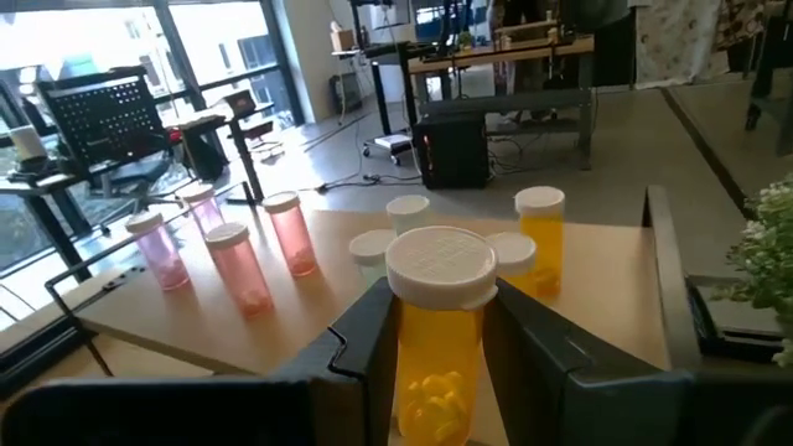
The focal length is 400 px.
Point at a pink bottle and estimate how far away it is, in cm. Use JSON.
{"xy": [281, 205], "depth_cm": 28.6}
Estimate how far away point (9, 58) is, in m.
2.759
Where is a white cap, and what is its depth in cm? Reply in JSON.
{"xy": [369, 243], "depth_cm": 21.2}
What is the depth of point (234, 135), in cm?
269.9
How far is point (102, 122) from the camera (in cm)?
186.8
